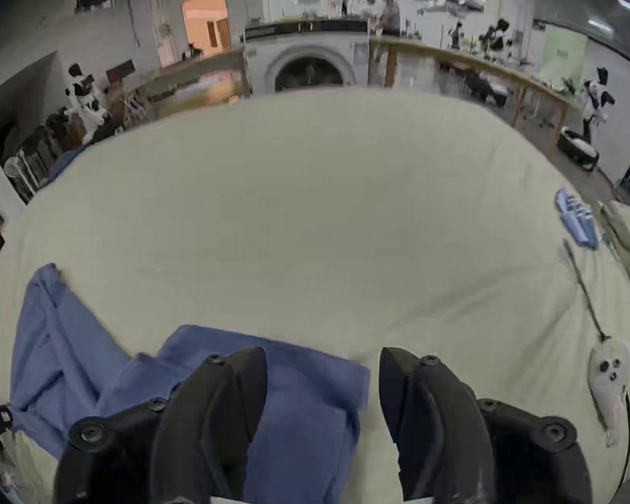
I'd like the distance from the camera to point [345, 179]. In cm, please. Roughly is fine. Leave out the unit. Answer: 29
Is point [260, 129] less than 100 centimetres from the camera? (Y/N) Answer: Y
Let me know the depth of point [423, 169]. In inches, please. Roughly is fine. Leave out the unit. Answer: 12
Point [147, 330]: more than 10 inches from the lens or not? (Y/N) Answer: N
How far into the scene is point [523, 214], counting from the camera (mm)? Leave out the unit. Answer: 243
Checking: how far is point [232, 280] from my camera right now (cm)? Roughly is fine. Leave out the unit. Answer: 21
